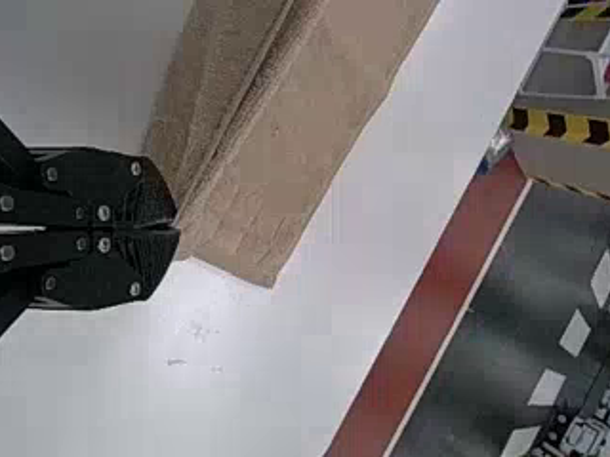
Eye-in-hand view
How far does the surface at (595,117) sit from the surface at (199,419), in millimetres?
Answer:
2247 mm
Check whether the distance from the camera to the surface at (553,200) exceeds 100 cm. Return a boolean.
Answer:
True
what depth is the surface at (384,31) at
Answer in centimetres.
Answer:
38.4 cm
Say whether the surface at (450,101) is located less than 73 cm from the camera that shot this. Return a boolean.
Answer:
True
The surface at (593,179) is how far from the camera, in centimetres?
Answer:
231.1 cm
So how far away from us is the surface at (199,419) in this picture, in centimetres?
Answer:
40.4 cm
